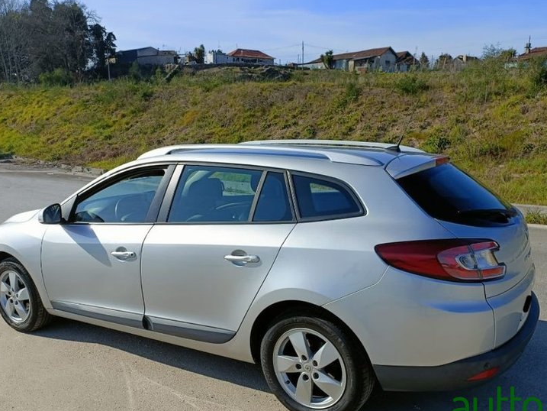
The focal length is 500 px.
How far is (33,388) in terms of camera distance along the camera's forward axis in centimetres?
347

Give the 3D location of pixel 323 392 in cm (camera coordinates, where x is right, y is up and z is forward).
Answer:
(29, -109, 294)

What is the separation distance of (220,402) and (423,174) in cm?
194

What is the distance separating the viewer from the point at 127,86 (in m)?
27.1

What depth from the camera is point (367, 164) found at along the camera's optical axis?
3.01m

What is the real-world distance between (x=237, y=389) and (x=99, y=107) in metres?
25.6

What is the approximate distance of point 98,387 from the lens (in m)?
3.46

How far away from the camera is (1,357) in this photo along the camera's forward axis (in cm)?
393

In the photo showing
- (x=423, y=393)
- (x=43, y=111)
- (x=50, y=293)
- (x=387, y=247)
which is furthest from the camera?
(x=43, y=111)

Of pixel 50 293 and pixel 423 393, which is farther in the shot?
pixel 50 293

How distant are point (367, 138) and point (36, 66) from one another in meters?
54.8

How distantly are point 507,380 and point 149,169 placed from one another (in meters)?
2.91

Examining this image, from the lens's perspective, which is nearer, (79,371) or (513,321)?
(513,321)

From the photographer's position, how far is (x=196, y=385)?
11.4ft

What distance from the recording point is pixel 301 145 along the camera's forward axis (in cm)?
385

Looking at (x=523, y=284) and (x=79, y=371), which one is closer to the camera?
(x=523, y=284)

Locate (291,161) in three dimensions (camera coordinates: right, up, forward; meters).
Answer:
(0.11, 0.28, 3.20)

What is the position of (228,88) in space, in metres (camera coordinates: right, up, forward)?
(-2.10, 5.47, 23.32)

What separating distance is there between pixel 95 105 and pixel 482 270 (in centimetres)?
2736

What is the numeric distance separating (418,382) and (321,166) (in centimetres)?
134

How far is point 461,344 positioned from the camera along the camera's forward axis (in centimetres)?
260

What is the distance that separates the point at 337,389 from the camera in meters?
2.87

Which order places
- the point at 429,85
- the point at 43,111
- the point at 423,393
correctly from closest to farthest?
the point at 423,393
the point at 429,85
the point at 43,111
